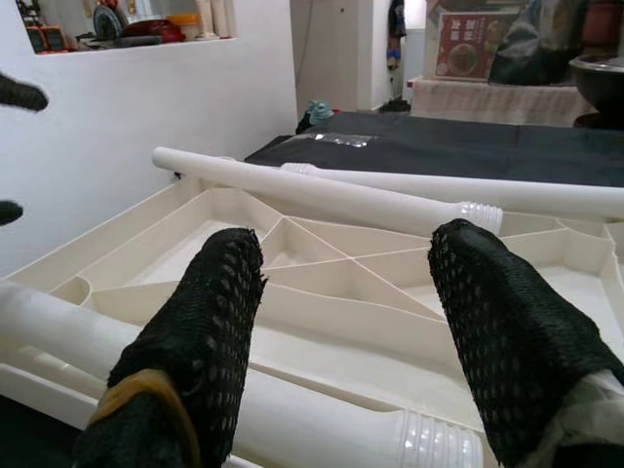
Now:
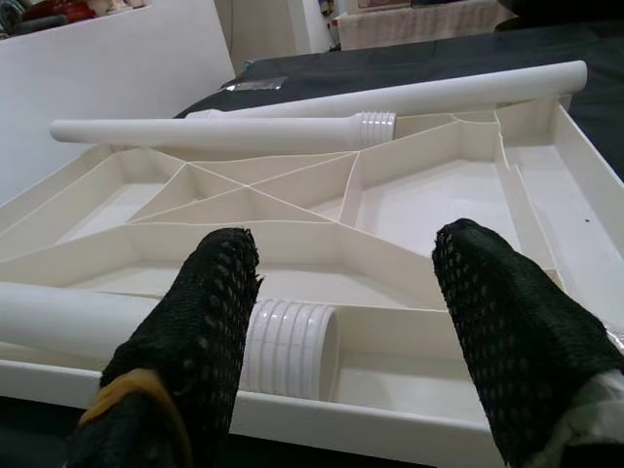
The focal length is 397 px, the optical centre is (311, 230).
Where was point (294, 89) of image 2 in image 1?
[380, 151]
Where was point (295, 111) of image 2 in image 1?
[393, 183]
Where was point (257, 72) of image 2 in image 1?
[338, 124]
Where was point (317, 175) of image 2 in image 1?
[420, 259]
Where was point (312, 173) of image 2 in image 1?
[416, 256]
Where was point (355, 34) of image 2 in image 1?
[427, 99]
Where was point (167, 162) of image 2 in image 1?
[261, 209]
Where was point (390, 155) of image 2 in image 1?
hidden
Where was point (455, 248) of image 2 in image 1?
on the gripper
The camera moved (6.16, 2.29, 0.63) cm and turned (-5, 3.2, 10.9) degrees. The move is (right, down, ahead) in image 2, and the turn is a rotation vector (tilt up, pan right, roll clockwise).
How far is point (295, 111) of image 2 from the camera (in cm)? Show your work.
In image 1: (393, 183)
Lens distortion: small
Corrected for the turn = (393, 183) rotated by (5, -3.2, -10.9) degrees = (358, 135)
Disparity in x = 358 − 295 = 63 px
Pixels from centre = 358 − 311 = 47 px
Depth = (focal length × move right − pixels from centre × move ahead) ÷ disparity = (397 × 6.16 − 47 × 0.63) ÷ 63 = (2445.52 − 29.61) ÷ 63 = 2415.91 ÷ 63 = 38.3 cm
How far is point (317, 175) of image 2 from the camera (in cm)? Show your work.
In image 1: (420, 259)
Lens distortion: small
Corrected for the turn = (420, 259) rotated by (5, -3.2, -10.9) degrees = (397, 206)
Disparity in x = 397 − 317 = 80 px
Pixels from centre = 397 − 311 = 86 px
Depth = (focal length × move right − pixels from centre × move ahead) ÷ disparity = (397 × 6.16 − 86 × 0.63) ÷ 80 = (2445.52 − 54.18) ÷ 80 = 2391.34 ÷ 80 = 29.9 cm
